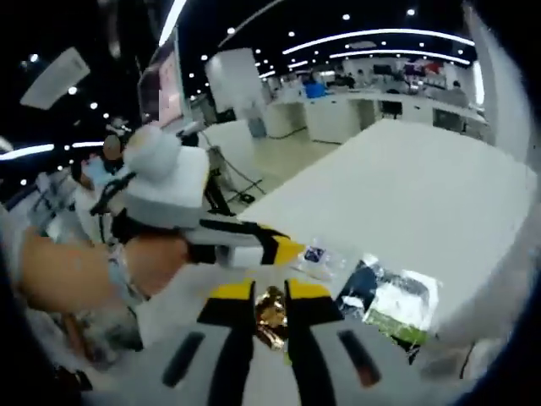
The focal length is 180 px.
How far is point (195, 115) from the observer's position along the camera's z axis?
3966 mm

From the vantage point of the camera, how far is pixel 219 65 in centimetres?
305.9

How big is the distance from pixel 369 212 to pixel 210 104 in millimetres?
4882

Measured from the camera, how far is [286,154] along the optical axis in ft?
8.680

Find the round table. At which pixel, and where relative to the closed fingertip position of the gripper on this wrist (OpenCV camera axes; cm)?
(406,178), offset (27.2, -10.6, 16.3)

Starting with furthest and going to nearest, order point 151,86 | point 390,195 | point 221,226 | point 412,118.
1. point 412,118
2. point 151,86
3. point 390,195
4. point 221,226

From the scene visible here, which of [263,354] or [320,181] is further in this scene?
[320,181]

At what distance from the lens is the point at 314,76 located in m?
3.738

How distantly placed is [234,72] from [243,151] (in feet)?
9.216

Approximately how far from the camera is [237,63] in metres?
3.199

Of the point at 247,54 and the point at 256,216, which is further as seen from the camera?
the point at 247,54

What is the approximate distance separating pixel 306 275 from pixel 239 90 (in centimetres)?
434.9

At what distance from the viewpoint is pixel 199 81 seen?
3618 millimetres

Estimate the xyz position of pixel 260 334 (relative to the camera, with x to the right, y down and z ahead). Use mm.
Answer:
(-11, 141, 150)

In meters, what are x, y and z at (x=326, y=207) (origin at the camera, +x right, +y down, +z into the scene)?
(0.095, 0.009, 0.291)

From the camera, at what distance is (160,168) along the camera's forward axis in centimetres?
10.7

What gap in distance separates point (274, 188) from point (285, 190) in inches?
60.47

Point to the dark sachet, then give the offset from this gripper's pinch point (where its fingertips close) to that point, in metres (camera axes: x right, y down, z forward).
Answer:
[393, 300], offset (0.118, 0.048, 0.004)

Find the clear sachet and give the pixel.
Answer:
[321, 258]

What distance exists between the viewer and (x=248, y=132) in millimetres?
1991
